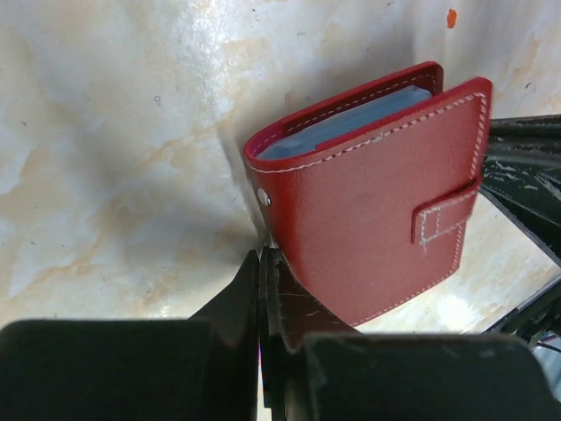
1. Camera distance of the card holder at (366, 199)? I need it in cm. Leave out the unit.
12.7
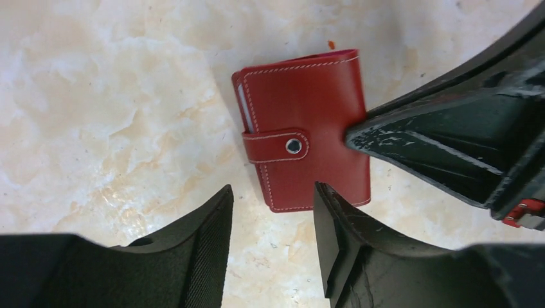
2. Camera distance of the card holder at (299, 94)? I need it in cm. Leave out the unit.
16.0
